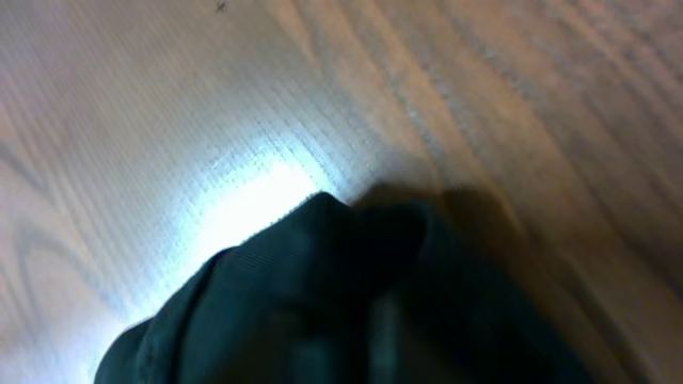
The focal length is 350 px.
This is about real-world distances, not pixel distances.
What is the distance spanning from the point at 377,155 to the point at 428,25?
0.183 feet

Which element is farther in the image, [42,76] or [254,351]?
[42,76]

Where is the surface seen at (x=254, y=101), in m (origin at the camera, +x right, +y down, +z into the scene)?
(-0.040, -0.042, 0.165)

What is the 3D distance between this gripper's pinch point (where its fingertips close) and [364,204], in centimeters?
6.5

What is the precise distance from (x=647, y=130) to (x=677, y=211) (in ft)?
0.10

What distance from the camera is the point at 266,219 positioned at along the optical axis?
16.7 centimetres

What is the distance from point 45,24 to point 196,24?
11.1 centimetres

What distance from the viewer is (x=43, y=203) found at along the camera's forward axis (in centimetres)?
21.8

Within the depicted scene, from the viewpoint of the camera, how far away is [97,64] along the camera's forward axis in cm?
19.5

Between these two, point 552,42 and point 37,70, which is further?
point 37,70

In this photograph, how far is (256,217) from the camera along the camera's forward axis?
0.554ft

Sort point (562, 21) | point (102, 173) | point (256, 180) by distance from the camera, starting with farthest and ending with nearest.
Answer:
point (102, 173) > point (256, 180) > point (562, 21)

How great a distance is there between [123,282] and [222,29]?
0.15 m

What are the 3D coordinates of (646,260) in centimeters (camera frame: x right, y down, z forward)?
(10.8, 2.5, 12.1)

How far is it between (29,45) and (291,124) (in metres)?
0.19

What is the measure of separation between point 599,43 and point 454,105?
0.05 meters

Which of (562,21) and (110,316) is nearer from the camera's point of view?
(562,21)

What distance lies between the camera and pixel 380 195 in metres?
0.15

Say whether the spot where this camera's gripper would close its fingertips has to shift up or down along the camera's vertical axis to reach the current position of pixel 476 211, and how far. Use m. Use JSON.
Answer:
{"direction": "up", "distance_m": 0.026}

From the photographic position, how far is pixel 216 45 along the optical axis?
0.557 feet

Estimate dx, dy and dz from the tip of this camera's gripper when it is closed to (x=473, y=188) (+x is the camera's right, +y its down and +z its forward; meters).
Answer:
(0.054, -0.036, 0.042)

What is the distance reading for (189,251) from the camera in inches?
7.23

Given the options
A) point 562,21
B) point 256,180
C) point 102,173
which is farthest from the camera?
point 102,173

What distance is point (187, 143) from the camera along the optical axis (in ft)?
0.59

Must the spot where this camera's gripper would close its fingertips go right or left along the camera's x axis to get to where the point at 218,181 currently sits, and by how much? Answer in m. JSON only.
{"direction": "left", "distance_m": 0.060}

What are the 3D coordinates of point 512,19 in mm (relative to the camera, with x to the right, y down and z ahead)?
(65, -64, 128)

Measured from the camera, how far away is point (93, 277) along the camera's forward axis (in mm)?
208
